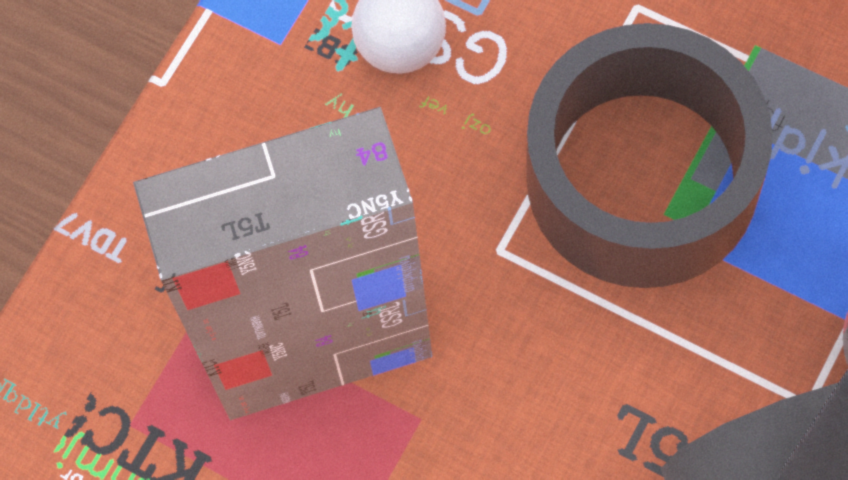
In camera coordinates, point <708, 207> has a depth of 802mm.
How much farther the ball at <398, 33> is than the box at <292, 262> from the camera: 159mm.
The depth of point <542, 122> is 817mm.
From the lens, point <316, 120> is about 874mm away.
